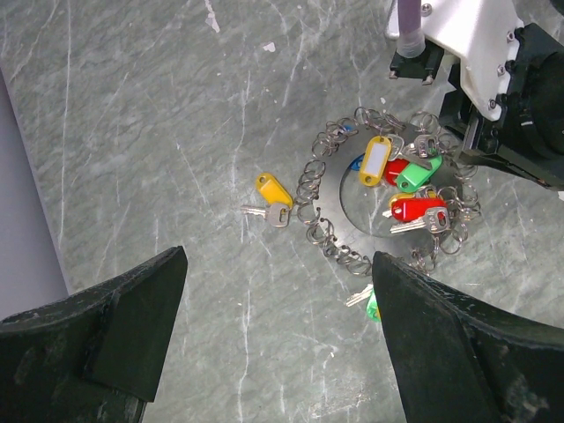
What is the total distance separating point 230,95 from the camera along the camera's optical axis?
0.379m

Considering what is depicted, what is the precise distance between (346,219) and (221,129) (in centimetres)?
16.7

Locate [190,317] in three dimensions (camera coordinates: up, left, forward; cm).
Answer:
(-11.1, 9.6, 36.7)

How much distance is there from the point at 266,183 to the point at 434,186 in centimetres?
16.4

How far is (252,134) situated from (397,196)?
0.532 feet

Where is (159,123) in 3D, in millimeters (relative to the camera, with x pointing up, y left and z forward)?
(103, 140, 394)

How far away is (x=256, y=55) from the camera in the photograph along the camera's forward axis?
14.83 inches

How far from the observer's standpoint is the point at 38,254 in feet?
1.354

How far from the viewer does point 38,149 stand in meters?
0.426

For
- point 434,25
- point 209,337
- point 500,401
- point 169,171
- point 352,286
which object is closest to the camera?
point 500,401

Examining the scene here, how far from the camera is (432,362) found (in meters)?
0.097

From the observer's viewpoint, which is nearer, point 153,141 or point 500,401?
point 500,401

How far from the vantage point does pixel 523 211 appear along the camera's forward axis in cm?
31.1

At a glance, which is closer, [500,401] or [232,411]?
[500,401]

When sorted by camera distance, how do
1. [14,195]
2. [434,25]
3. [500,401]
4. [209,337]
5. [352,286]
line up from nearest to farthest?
[500,401]
[434,25]
[352,286]
[209,337]
[14,195]

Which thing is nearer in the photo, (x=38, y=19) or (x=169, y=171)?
(x=169, y=171)

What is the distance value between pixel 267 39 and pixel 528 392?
39.0cm

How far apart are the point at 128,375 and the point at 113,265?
0.326 meters

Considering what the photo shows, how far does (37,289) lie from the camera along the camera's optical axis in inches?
15.67

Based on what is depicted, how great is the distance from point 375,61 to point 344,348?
0.289 m

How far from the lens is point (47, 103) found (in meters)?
0.429

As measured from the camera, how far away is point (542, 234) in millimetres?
306

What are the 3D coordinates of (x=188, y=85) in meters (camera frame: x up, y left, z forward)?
(0.145, 0.106, 0.391)
